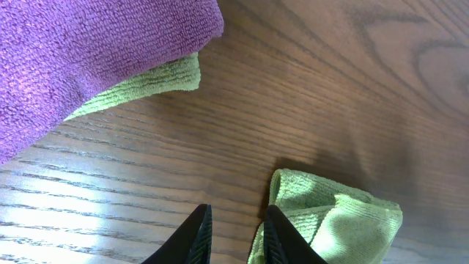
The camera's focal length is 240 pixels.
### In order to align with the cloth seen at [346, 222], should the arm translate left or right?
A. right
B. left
A. right

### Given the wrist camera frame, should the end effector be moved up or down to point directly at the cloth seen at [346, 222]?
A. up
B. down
B. down

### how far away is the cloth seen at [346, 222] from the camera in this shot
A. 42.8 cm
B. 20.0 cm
B. 20.0 cm

